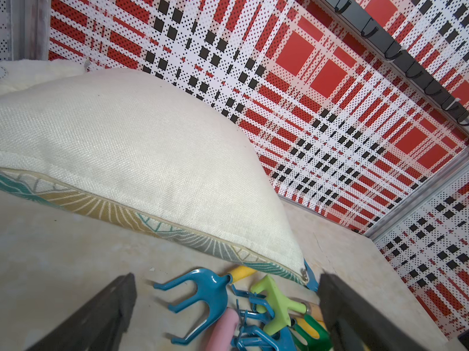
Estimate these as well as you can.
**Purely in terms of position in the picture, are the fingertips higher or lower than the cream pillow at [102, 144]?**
In the picture, the fingertips appear lower than the cream pillow at [102, 144].

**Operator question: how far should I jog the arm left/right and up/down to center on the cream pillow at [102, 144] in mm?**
Just 125 millimeters to the left and 22 millimeters up.

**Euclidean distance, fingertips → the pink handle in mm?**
About 201 millimeters from the pink handle.

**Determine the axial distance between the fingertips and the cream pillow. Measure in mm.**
129 millimeters more.

